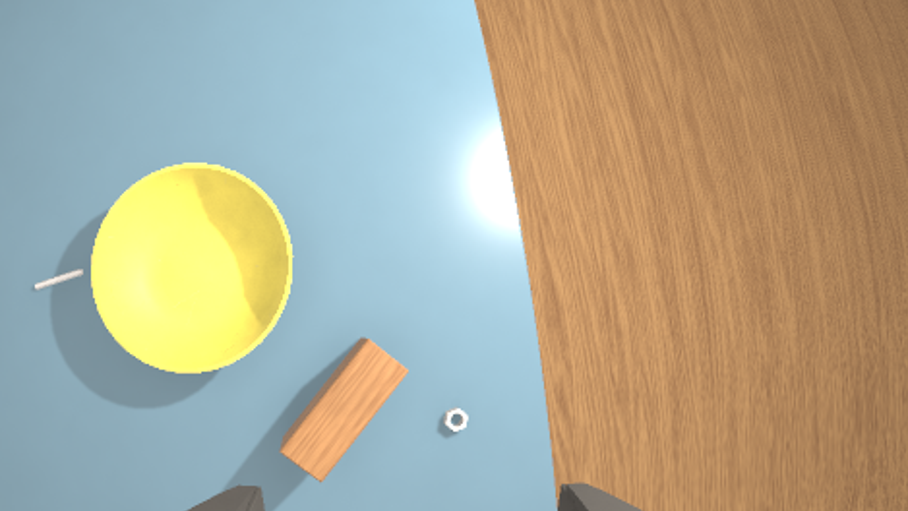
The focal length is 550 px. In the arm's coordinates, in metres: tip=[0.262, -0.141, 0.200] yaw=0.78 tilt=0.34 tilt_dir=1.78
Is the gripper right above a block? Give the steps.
Block: pixel (341, 409)
Where the gripper would land: (354, 410)
Error right in the image ≈ -0.008 m
Error up in the image ≈ 0.001 m
Image right, in the arm's axes = (cos(yaw), sin(yaw)) = (cos(0.78), sin(0.78)) = (0.711, 0.703)
Image up, in the arm's axes = (-sin(yaw), cos(yaw)) = (-0.703, 0.711)
Move = error right × image right + error up × image up = -0.008 × (0.711, 0.703) + 0.001 × (-0.703, 0.711) = (-0.006, -0.005) m
Target = tip + move = (0.262, -0.141) + (-0.006, -0.005) = (0.256, -0.146) m
Distance to move = √((-0.006)² + (-0.005)²) = 0.008 m
Lined up (within 0.02 m)? 0.008 < 0.02, so yes
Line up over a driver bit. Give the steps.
Driver bit: pixel (59, 279)
Where the gripper would land: (354, 410)
Error right in the image ≈ -0.229 m
Error up in the image ≈ 0.091 m
Image right, in the arm's axes = (cos(yaw), sin(yaw)) = (cos(0.78), sin(0.78)) = (0.711, 0.703)
Image up, in the arm's axes = (-sin(yaw), cos(yaw)) = (-0.703, 0.711)
Move = error right × image right + error up × image up = -0.229 × (0.711, 0.703) + 0.091 × (-0.703, 0.711) = (-0.227, -0.096) m
Target = tip + move = (0.262, -0.141) + (-0.227, -0.096) = (0.035, -0.237) m
Distance to move = √((-0.227)² + (-0.096)²) = 0.246 m
Already lined up (within 0.02 m)? 0.246 ≥ 0.02, so no
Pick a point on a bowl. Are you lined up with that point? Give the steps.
Bowl: pixel (192, 268)
Where the gripper would land: (354, 410)
Error right in the image ≈ -0.117 m
Error up in the image ≈ 0.099 m
Image right, in the arm's axes = (cos(yaw), sin(yaw)) = (cos(0.78), sin(0.78)) = (0.711, 0.703)
Image up, in the arm's axes = (-sin(yaw), cos(yaw)) = (-0.703, 0.711)
Move = error right × image right + error up × image up = -0.117 × (0.711, 0.703) + 0.099 × (-0.703, 0.711) = (-0.153, -0.012) m
Target = tip + move = (0.262, -0.141) + (-0.153, -0.012) = (0.109, -0.153) m
Distance to move = √((-0.153)² + (-0.012)²) = 0.153 m
Lined up (within 0.02 m)? 0.153 ≥ 0.02, so no
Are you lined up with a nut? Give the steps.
Nut: pixel (448, 419)
Where the gripper would land: (354, 410)
Error right in the image ≈ 0.076 m
Error up in the image ≈ -0.016 m
Image right, in the arm's axes = (cos(yaw), sin(yaw)) = (cos(0.78), sin(0.78)) = (0.711, 0.703)
Image up, in the arm's axes = (-sin(yaw), cos(yaw)) = (-0.703, 0.711)
Move = error right × image right + error up × image up = 0.076 × (0.711, 0.703) + (-0.016) × (-0.703, 0.711) = (0.065, 0.042) m
Target = tip + move = (0.262, -0.141) + (0.065, 0.042) = (0.327, -0.099) m
Distance to move = √(0.065² + 0.042²) = 0.077 m
Lined up (within 0.02 m)? 0.077 ≥ 0.02, so no
